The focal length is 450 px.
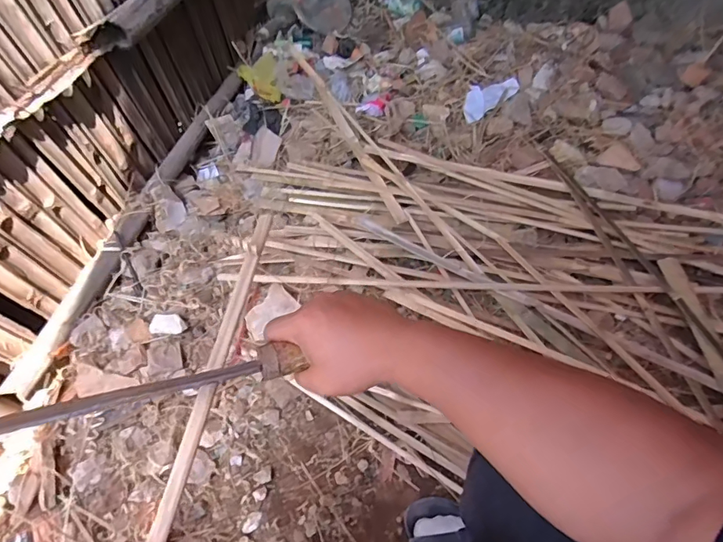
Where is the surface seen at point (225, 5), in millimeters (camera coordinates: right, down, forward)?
(-376, -733, 1268)

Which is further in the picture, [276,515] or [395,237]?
[395,237]

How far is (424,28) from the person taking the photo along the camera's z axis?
136.1 centimetres

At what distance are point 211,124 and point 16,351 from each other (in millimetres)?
673

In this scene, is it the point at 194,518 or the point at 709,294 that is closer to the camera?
the point at 194,518

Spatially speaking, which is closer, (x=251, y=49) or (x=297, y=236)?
(x=297, y=236)

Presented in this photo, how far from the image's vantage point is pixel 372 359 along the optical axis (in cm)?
36.5

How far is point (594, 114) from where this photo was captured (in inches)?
44.92

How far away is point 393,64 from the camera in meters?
1.301

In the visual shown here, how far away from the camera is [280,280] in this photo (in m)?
0.881

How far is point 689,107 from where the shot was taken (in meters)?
1.106

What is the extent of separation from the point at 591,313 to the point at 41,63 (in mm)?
1072

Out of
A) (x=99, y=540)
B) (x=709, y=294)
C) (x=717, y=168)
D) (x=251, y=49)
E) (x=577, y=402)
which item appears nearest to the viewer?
(x=577, y=402)

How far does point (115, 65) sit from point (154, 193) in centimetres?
26.5

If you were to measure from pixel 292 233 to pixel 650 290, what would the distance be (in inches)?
27.83

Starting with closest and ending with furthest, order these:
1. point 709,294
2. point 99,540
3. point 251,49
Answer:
point 99,540 → point 709,294 → point 251,49

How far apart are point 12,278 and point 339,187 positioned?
627 mm

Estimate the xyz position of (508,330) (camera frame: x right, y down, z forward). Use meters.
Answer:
(0.274, 0.111, 0.837)

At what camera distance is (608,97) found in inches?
44.53

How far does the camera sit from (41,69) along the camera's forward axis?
801 mm

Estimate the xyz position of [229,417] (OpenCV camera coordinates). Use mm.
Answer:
(-231, 258, 807)

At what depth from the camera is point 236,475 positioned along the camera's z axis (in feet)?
2.510

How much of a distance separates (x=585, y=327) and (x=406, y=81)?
0.835m
